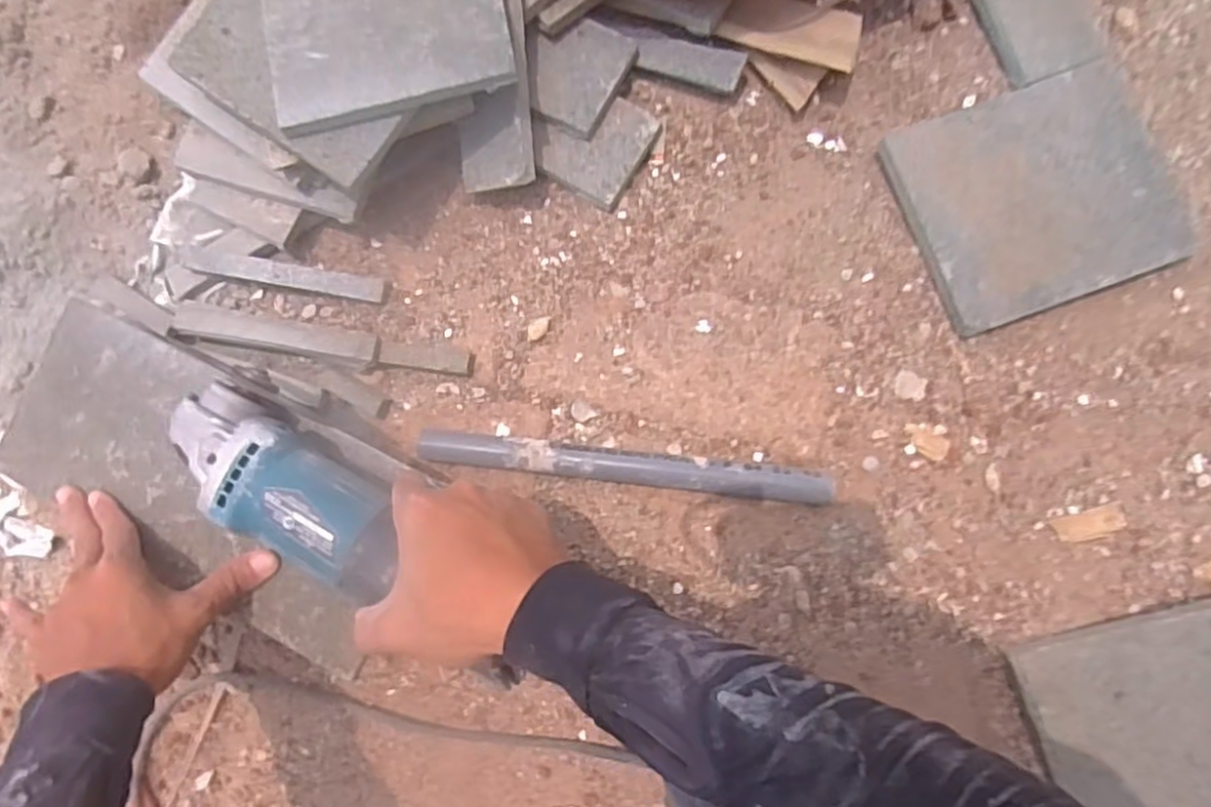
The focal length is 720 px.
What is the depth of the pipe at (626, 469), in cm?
48.0
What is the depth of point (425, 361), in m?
0.51
